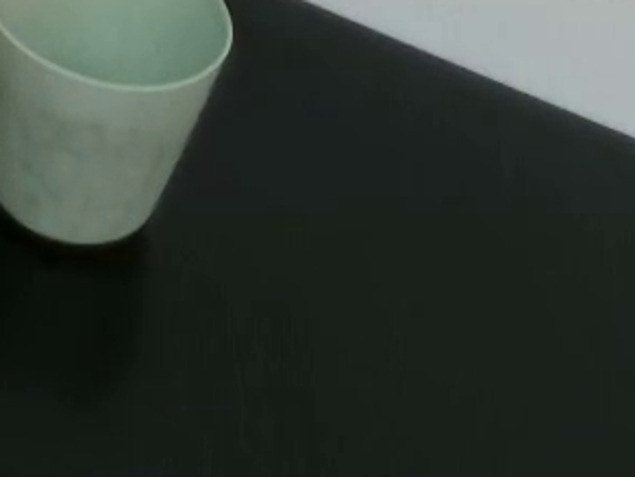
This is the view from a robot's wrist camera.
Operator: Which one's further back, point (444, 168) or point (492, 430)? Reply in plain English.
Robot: Point (444, 168) is further.
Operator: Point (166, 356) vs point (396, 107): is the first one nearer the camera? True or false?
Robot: true
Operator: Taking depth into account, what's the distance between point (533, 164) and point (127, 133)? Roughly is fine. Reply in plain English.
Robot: They're about 237 millimetres apart.
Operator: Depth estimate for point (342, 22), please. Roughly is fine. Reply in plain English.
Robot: It's 642 millimetres away.
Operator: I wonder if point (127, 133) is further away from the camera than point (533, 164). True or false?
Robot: false
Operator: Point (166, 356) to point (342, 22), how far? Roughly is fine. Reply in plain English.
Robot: Roughly 236 millimetres.
